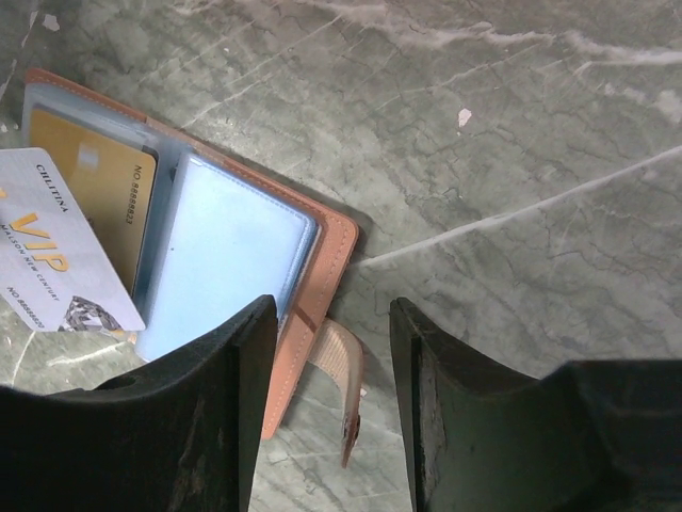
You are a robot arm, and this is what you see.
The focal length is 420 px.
sideways alignment to the pale bluish-white VIP credit card near column 60, row 282 ... Left: 112 mm.
the gold card near column 108, row 175 distance from fingertips ... 104 mm.
